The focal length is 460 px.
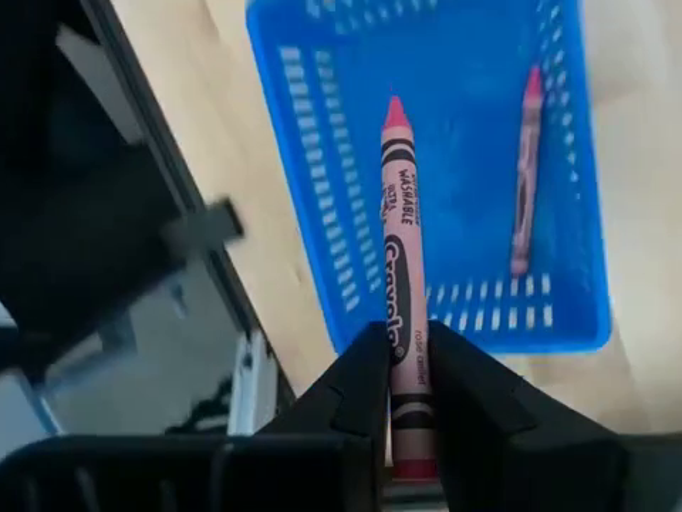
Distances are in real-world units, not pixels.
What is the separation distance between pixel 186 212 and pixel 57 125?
0.10m

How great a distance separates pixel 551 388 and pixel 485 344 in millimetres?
80

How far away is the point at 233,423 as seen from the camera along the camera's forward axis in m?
0.28

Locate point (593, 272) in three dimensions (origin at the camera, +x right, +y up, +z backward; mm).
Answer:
(86, -6, -152)

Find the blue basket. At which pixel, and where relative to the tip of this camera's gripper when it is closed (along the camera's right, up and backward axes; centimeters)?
(327,185), offset (-2.3, 5.0, -9.9)

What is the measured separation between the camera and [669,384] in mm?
207

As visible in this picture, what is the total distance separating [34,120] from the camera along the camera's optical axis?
0.30 m

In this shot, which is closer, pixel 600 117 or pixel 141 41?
pixel 600 117

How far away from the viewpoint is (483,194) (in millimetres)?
214

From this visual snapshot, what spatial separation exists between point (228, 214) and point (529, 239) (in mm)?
165

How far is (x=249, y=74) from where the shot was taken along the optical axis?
9.64 inches

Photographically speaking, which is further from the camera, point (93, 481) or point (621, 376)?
point (621, 376)

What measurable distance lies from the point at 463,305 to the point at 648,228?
0.09m

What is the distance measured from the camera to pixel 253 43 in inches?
6.96

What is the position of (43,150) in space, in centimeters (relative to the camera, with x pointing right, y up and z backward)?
(-19.2, 6.8, -30.7)

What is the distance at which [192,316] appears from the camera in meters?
0.32

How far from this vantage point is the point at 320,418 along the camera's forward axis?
0.206 ft

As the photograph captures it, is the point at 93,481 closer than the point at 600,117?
Yes
